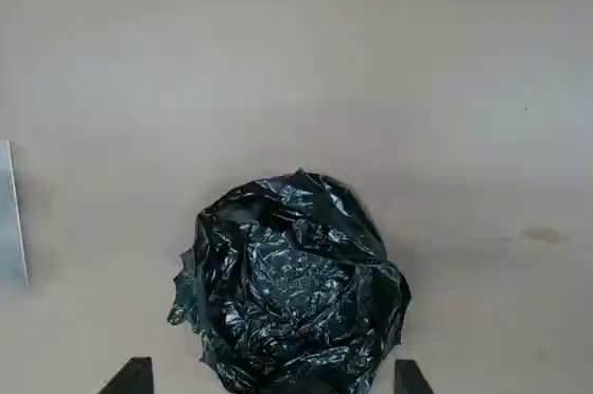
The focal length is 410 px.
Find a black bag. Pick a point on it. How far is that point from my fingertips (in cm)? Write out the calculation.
Where the fingertips would meet: pixel (276, 365), depth: about 15.6 cm
Black bag: pixel (292, 296), depth: about 64.3 cm
Ahead = object depth - fingertip depth = 64.3 - 15.6 = 48.7 cm
Right of the fingertips: about 0.0 cm
Down from the fingertips: about 4.8 cm
Total distance = sqrt(ahead^2 + right^2 + down^2) = sqrt(48.7^2 + 0.0^2 + 4.8^2) = 48.9 cm
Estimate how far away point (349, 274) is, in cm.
62.5
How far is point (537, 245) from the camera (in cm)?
62.9
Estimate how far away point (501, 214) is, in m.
0.619
